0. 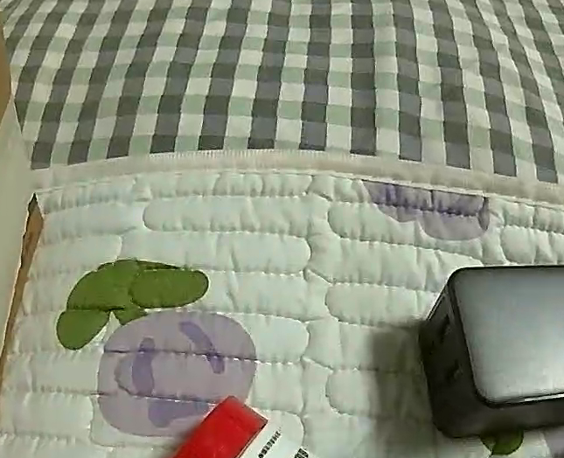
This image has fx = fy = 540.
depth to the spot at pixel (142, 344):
15.8 centimetres.
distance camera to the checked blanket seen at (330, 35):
22.8 centimetres.
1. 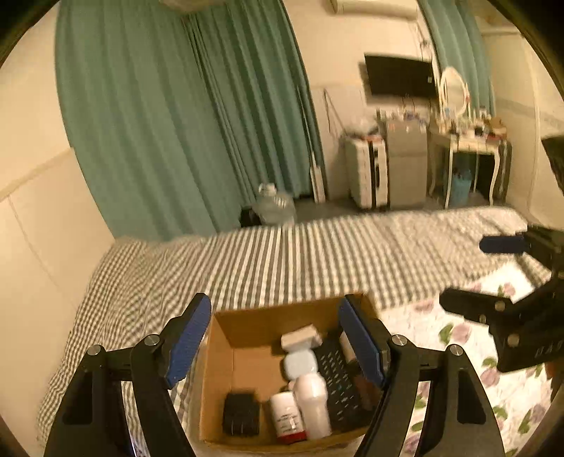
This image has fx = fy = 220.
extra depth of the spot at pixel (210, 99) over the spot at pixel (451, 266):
136.2 centimetres.
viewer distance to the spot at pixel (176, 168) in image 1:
122.4 centimetres.
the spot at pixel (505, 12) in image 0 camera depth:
24.8 centimetres.
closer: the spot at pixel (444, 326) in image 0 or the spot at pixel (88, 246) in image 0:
The spot at pixel (444, 326) in image 0.
